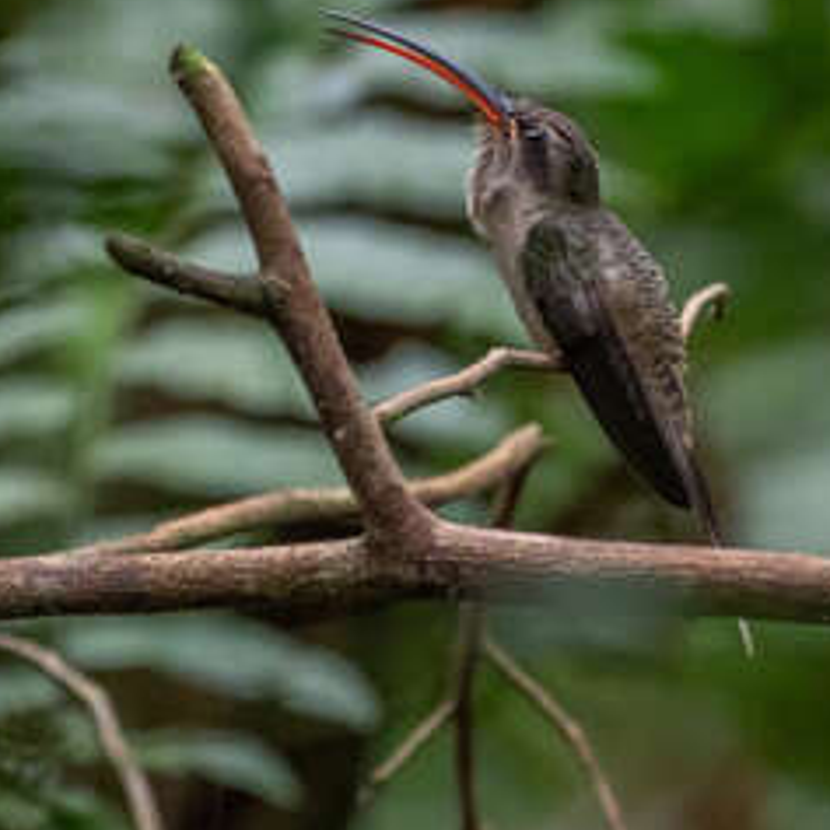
Query: Tell me if the hummingbird is farther away than the thick branch near (488, 576).
Options: No | Yes
Result: Yes
Query: Depth estimate for the surface at (667, 43), please.
Options: 77.6 inches | 16.2 inches | 35.5 inches | 7.4 inches
Result: 35.5 inches
Query: Depth reading at the surface at (828, 534)?
Options: 3.8 inches | 7.7 inches | 15.4 inches | 30.9 inches
Result: 30.9 inches
Query: From the surface at (667, 43), how far is the thick branch near (488, 576)?
Options: 38.0 inches | 17.8 inches
Result: 17.8 inches
Query: From the camera, how far is the surface at (572, 166)?
Options: 26.2 inches | 17.6 inches
Result: 26.2 inches
